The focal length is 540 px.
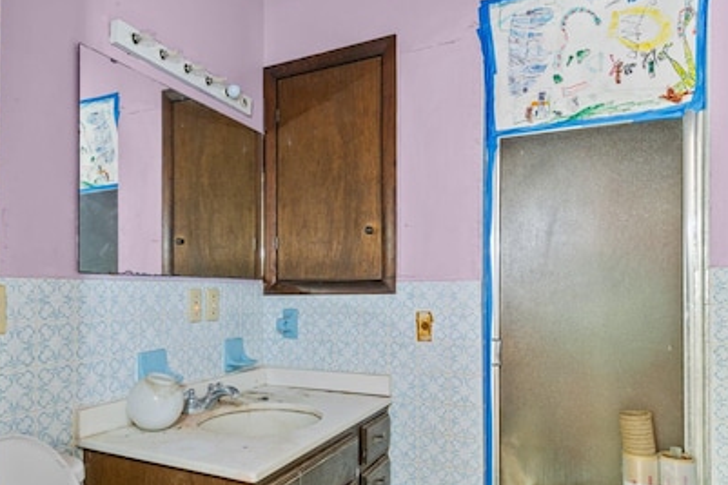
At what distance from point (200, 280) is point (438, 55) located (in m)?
1.27

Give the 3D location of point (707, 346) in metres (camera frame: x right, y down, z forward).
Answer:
(1.07, 0.34, 1.84)

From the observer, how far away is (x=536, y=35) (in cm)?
208

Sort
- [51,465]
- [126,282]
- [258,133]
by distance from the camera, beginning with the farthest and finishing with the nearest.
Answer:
[258,133] > [126,282] > [51,465]

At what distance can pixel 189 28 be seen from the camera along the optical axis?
205cm

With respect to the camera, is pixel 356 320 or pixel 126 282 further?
pixel 356 320

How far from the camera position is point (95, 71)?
159 centimetres

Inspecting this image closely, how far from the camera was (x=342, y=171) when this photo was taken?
2.31 m

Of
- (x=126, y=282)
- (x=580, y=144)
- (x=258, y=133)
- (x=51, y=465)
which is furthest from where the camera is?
(x=258, y=133)

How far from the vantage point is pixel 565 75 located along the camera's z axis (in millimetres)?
2036

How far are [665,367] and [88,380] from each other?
6.05ft

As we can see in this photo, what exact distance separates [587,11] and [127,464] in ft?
6.77

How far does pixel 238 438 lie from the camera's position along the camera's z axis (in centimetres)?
148

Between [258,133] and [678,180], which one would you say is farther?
[258,133]

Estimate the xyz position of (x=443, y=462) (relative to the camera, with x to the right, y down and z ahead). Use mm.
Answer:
(296, 842, 2065)

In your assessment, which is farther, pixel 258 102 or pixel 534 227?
pixel 258 102

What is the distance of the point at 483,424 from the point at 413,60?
4.70ft

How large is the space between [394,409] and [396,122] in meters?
1.15

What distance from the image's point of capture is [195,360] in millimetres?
1955

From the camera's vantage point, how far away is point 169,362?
1.82 meters

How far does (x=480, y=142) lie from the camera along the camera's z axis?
212cm

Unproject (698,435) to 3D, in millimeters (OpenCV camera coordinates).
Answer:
(1056, 623, 1839)

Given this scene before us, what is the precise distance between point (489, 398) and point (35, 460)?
152cm
